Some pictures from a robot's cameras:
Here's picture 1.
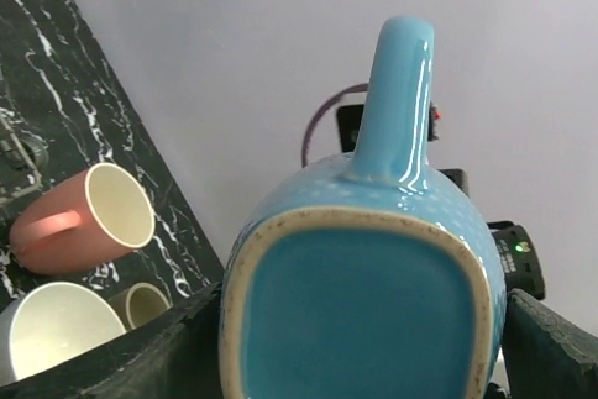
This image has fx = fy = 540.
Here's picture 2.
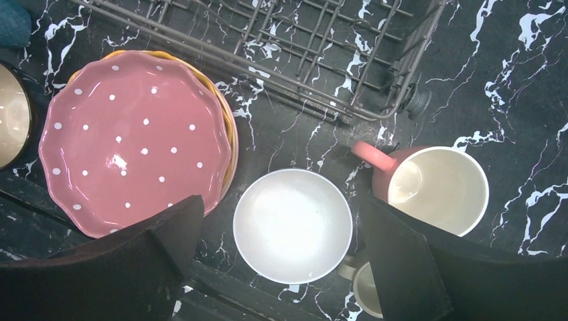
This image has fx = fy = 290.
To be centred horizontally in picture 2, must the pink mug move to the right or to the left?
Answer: Left
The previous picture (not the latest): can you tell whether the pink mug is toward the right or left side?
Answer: Left
